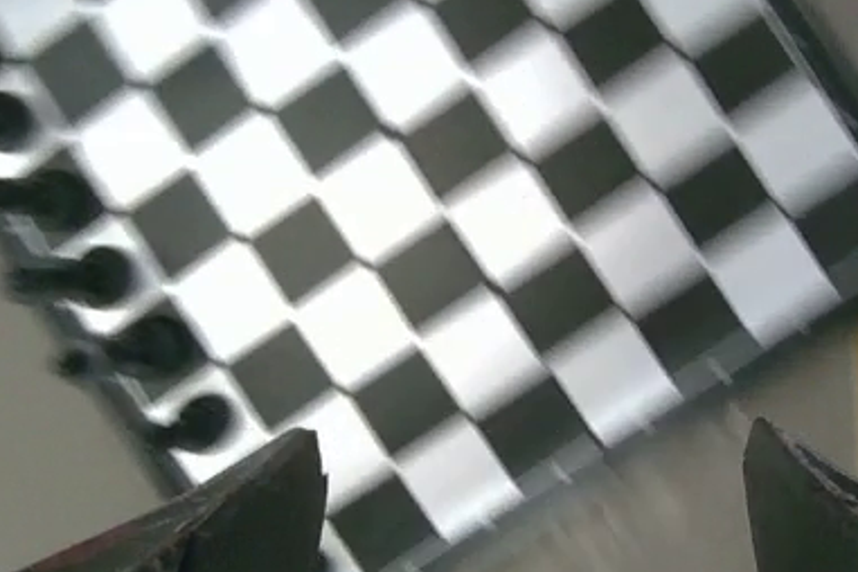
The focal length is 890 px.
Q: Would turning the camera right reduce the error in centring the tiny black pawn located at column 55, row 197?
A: no
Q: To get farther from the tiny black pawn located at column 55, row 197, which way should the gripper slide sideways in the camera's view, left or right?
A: right
